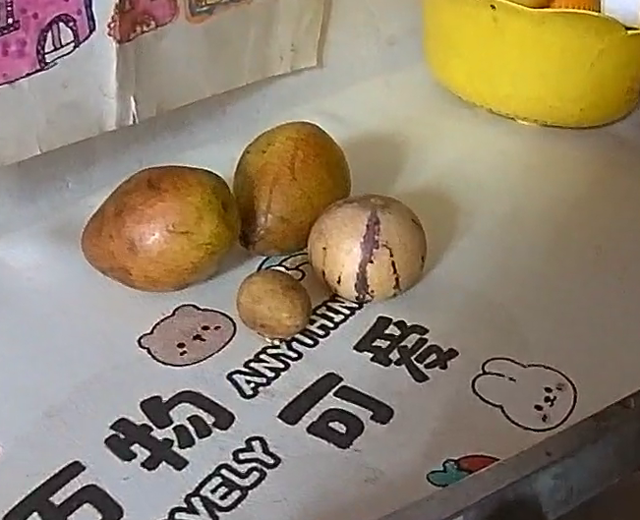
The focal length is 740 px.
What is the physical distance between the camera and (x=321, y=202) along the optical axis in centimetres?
32.5

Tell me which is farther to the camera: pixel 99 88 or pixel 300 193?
pixel 99 88

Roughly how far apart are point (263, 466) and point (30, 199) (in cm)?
20.6

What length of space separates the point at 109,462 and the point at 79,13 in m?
0.222

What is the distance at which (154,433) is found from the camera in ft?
0.786

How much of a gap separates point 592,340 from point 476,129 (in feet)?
0.767

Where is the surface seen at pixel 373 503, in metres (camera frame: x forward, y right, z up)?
(0.219, 0.016, -0.076)

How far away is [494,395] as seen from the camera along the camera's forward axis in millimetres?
267

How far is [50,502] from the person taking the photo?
211mm

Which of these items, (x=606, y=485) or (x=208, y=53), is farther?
(x=208, y=53)

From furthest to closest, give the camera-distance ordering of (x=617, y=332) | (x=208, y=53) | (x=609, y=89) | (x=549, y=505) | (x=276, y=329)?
(x=609, y=89) > (x=208, y=53) > (x=617, y=332) > (x=276, y=329) > (x=549, y=505)

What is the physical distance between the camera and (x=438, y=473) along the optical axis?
0.231m

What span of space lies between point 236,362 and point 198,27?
0.721 feet

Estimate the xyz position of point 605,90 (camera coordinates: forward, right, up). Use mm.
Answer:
(478, 195, 125)

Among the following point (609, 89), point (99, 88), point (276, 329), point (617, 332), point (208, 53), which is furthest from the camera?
point (609, 89)

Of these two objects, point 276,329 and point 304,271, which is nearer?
point 276,329

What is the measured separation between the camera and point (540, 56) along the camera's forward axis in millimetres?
456

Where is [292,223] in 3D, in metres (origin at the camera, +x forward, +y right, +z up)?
(0.318, -0.012, 0.016)

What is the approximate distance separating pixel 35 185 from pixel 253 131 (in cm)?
15.3

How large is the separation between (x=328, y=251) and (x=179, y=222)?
0.204ft

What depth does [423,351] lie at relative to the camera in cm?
28.7

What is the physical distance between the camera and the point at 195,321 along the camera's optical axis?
0.294m

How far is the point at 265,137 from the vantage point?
33.4 centimetres
